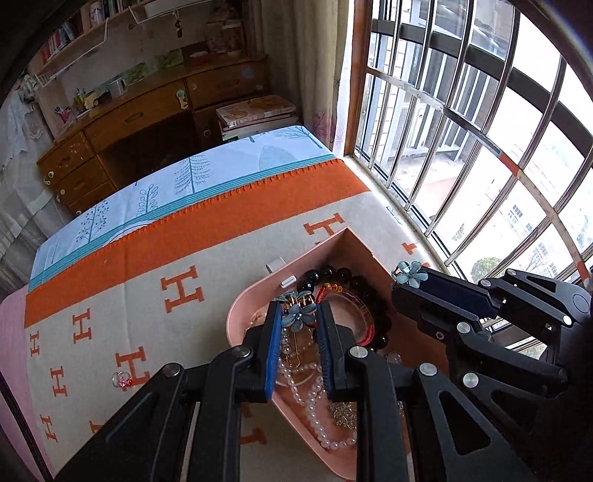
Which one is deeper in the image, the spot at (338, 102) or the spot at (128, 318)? The spot at (338, 102).
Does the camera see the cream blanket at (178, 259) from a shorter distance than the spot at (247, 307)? No.
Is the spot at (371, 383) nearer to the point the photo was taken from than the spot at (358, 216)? Yes.
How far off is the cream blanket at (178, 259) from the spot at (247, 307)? 0.122 metres.
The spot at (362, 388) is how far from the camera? 0.063 metres.
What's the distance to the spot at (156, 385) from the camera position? 0.056 metres.
